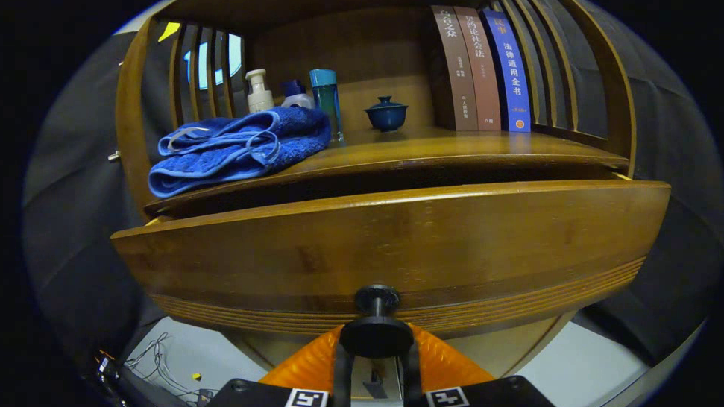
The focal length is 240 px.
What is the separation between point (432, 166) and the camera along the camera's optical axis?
0.530 feet

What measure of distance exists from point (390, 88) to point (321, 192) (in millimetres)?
389

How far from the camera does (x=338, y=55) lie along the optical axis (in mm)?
427

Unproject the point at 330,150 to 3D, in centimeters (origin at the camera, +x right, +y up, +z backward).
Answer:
(-3.5, 6.6, -26.1)

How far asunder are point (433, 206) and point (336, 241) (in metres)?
0.051

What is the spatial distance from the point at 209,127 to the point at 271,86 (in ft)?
0.929

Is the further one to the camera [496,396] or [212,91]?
[212,91]

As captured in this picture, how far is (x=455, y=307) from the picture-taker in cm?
12.9

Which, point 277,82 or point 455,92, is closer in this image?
point 455,92

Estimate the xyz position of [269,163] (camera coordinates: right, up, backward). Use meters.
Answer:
(-0.072, 0.037, -0.179)

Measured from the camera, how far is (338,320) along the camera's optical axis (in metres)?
0.137

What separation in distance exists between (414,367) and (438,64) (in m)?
0.437

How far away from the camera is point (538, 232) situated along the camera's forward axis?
0.106m

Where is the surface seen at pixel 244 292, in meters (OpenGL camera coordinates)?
(-0.080, -0.066, -0.140)

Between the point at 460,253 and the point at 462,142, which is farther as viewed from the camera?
the point at 462,142

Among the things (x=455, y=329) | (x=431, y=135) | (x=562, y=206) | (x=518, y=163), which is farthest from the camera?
(x=431, y=135)

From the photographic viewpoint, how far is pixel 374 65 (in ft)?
1.416

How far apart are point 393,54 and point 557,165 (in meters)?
0.432

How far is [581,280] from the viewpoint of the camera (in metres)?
0.113

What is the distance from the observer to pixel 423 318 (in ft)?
0.421

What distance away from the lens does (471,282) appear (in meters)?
0.121

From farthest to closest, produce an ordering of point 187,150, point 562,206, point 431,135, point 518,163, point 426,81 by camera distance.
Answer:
point 426,81 > point 431,135 > point 187,150 > point 518,163 > point 562,206

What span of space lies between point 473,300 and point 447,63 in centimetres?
34.2
